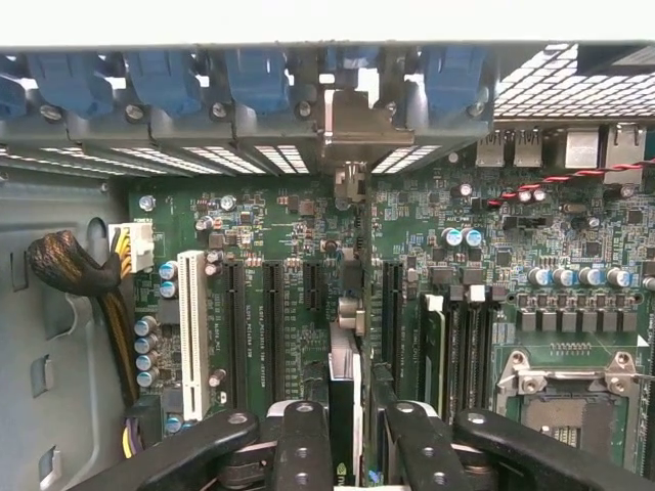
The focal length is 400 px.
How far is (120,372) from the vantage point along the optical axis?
0.684 feet

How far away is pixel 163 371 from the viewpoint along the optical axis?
8.44 inches

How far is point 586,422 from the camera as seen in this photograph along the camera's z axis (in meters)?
0.213

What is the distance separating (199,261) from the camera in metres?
0.199

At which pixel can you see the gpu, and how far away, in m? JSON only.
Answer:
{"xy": [344, 381], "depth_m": 0.129}

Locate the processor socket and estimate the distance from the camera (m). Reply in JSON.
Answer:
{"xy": [568, 378], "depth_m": 0.205}

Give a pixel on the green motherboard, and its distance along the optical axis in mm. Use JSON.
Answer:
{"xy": [277, 220], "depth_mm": 207}

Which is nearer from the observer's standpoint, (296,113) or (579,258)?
(296,113)

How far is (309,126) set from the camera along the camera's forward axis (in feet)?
0.319

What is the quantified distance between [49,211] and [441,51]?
0.158m

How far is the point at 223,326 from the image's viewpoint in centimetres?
21.1

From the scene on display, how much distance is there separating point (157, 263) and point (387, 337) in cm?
12.6

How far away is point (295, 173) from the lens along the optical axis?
0.637 feet

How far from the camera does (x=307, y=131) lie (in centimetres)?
9.8

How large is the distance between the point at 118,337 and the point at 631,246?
26.7cm

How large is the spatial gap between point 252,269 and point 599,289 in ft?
0.594

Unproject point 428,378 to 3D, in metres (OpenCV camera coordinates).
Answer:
(0.050, 0.064, 0.199)

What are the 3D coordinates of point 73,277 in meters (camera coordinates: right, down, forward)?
(-0.091, 0.010, 0.144)

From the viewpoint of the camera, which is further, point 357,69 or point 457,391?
point 457,391

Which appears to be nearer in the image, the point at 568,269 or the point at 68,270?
the point at 68,270
